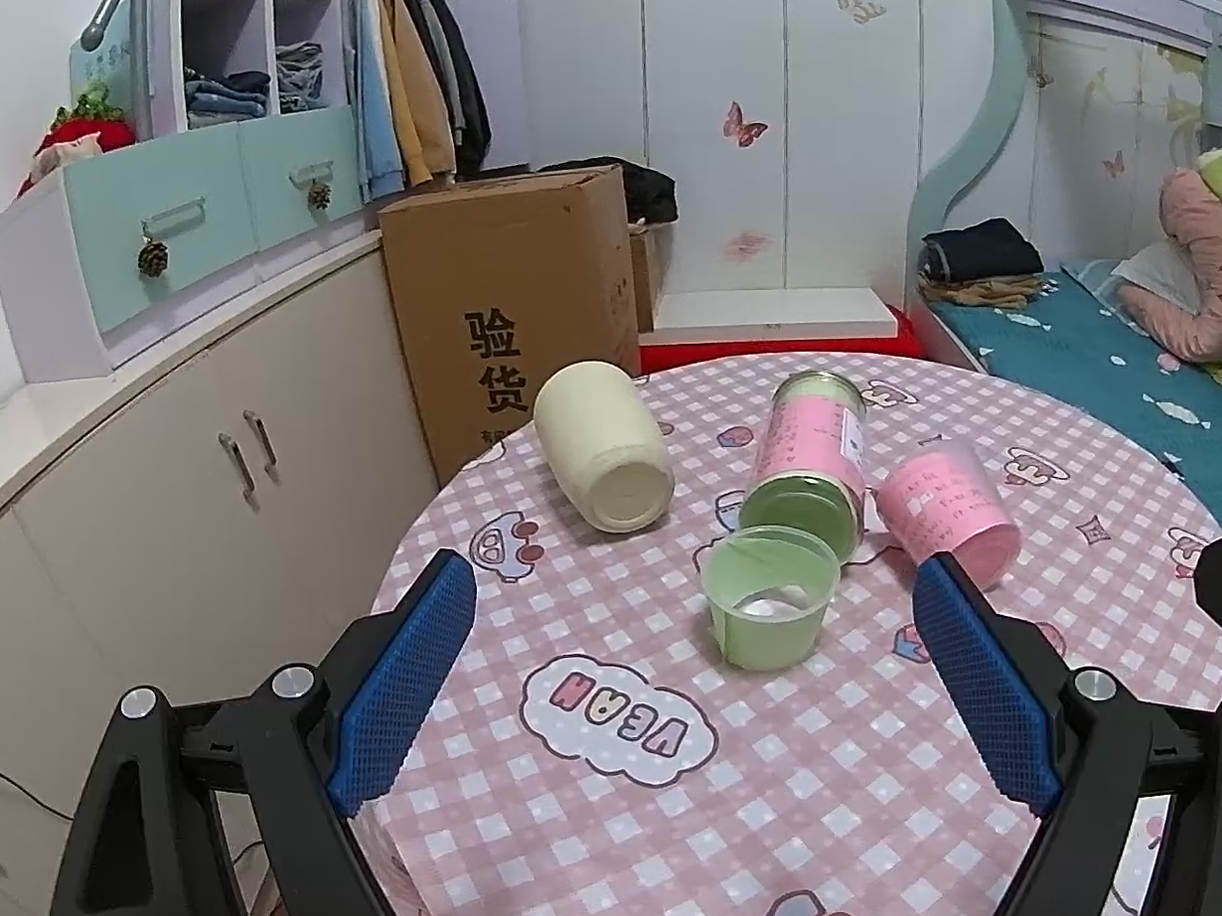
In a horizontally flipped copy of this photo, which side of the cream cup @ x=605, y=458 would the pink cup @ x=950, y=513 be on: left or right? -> Left.
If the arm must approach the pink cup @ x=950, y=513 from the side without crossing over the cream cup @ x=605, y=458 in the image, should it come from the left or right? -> Right.
